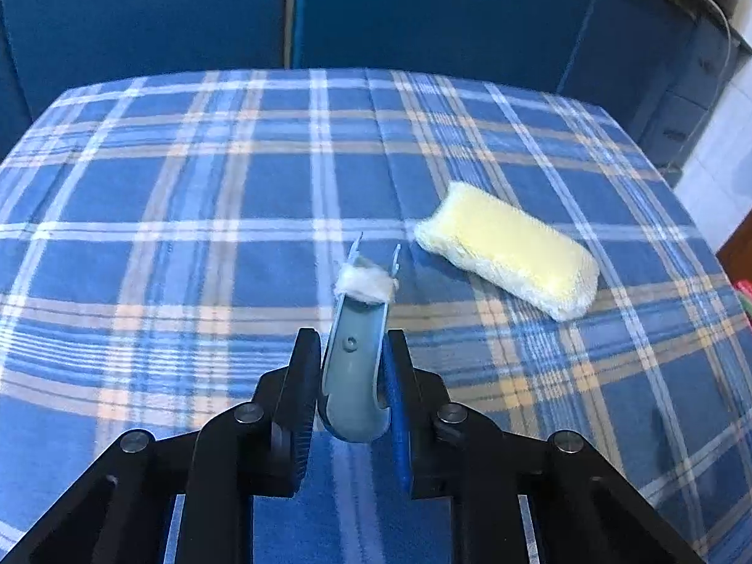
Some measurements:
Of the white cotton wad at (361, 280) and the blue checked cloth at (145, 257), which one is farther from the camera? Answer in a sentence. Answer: The farther one is the blue checked cloth.
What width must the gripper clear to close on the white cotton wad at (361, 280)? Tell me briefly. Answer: 2.0 cm
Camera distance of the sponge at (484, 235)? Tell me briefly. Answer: Around 15.4 cm.
